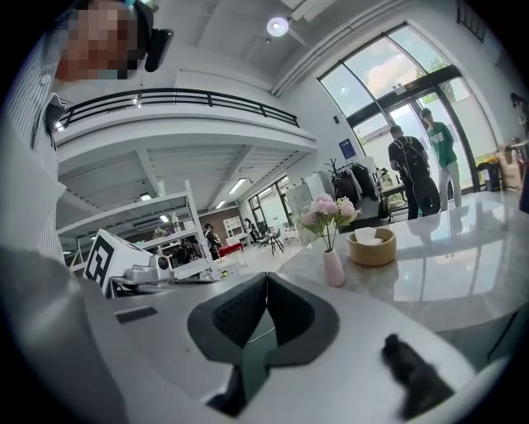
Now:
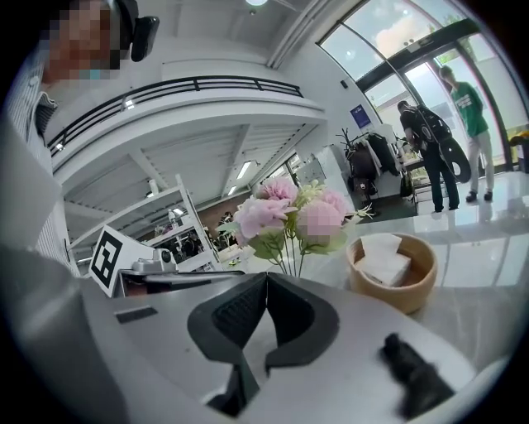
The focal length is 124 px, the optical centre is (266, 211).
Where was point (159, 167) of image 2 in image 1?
[158, 171]
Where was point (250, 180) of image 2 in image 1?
[239, 197]
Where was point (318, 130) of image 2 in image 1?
[309, 157]
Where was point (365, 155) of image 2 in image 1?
[349, 182]
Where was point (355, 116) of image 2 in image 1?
[342, 148]
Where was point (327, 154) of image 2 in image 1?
[315, 179]
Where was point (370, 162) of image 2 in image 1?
[353, 189]
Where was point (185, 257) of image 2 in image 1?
[177, 264]
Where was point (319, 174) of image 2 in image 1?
[307, 196]
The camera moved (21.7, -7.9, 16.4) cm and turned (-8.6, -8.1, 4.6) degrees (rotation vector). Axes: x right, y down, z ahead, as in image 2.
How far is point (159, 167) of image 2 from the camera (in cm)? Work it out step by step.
In image 1: (158, 171)
Lens distortion: too large to triangulate
Estimated depth ≈ 206.5 cm
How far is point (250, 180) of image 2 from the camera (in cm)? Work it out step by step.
In image 1: (239, 197)
Lens distortion: small
Without the rotation = (239, 197) rotated by (8.6, 8.1, -4.6) degrees = (255, 180)
Parallax in x = 255 - 250 = 5 px, too small to triangulate
Estimated depth ≈ 462.5 cm
